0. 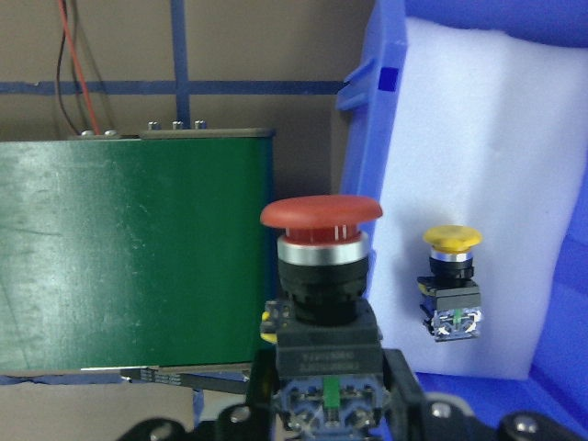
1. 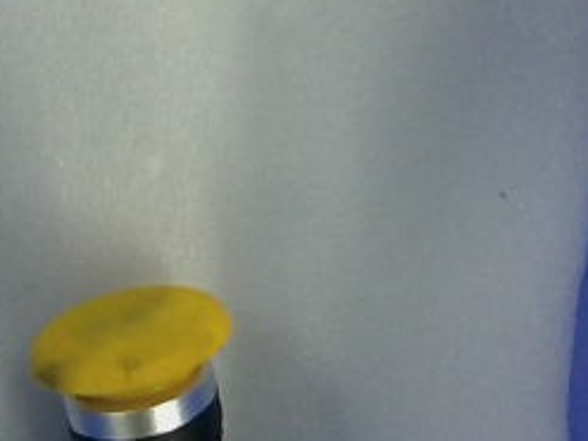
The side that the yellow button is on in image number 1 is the left.
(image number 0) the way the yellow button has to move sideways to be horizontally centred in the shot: left.
